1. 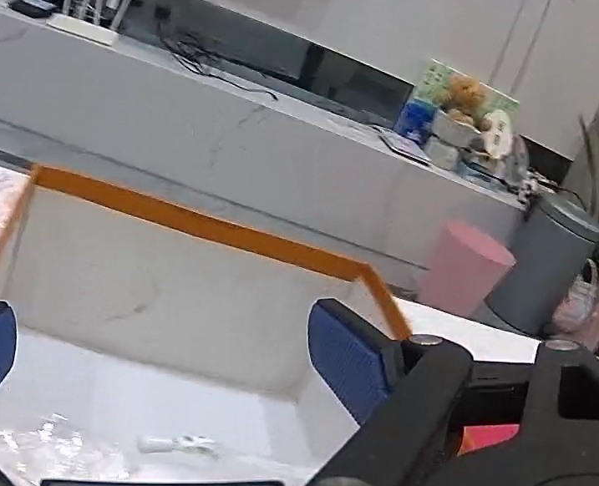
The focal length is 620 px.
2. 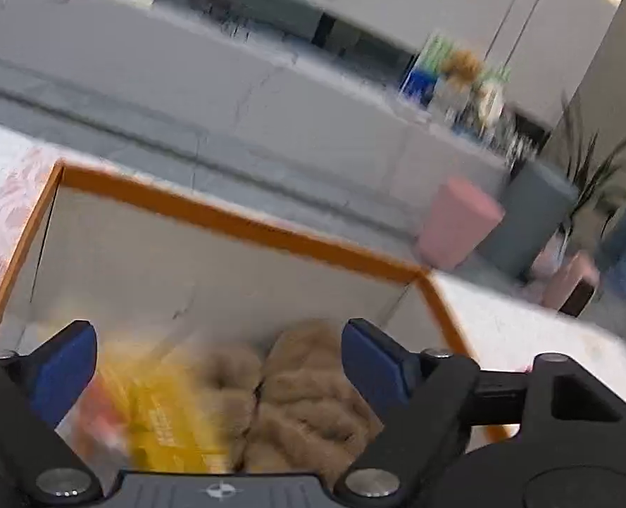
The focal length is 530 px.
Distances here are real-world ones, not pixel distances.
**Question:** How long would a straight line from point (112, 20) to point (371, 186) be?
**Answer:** 0.98 m.

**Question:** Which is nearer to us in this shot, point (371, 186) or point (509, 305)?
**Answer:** Point (509, 305).

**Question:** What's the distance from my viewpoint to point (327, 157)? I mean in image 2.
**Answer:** 1.68 m.

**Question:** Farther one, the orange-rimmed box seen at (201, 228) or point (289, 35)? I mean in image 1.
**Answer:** Point (289, 35).

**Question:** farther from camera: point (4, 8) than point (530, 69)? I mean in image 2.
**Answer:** No.

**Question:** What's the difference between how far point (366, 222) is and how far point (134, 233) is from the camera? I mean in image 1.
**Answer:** 1.49 m.

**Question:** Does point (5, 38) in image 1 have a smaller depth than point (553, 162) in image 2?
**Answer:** Yes.

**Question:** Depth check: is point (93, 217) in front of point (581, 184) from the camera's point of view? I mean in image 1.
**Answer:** Yes.

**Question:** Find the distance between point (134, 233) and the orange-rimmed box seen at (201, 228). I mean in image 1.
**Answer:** 0.04 m.

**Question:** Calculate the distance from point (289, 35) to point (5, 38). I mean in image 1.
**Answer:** 0.82 m.

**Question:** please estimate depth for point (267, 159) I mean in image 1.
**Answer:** 1.71 m.

